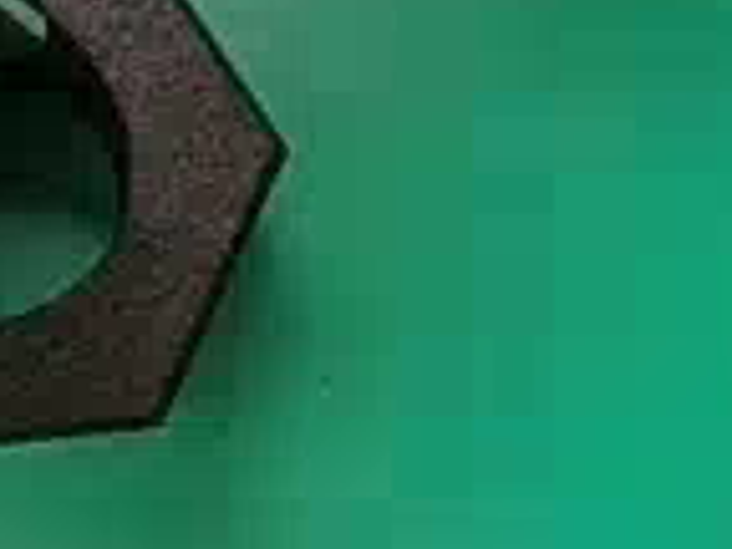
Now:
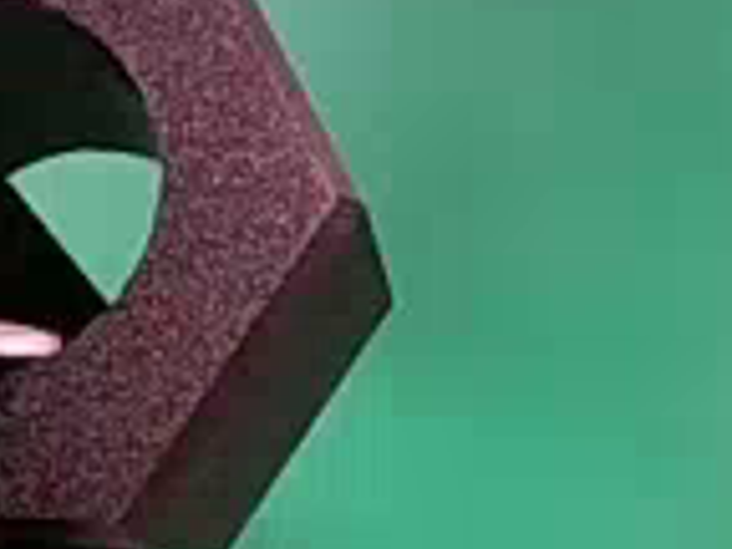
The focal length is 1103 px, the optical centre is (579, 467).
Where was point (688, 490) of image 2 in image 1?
out of view
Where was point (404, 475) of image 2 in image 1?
[703, 191]
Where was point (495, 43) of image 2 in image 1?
out of view
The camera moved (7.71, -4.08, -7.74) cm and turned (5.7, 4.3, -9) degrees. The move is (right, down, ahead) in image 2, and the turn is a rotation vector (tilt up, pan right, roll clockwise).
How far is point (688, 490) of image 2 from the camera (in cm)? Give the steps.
Match in image 1: out of view, so can't triangulate
Estimated depth ≈ 41.2 cm
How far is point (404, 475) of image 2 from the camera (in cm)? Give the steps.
Match in image 1: (703, 191)
Lens distortion: small
Without the rotation = (703, 191) rotated by (-5.7, -4.3, 9) degrees = (650, 322)
Shift in x = 650 - 404 = 246 px
Pixels from centre = 650 - 579 = 71 px
Depth = (focal length * move right - pixels from centre * move ahead) / shift = (1103 * 7.71 - 71 * (-7.74)) / 246 = (8504.13 - (-549.54)) / 246 = 9053.67 / 246 = 36.8 cm
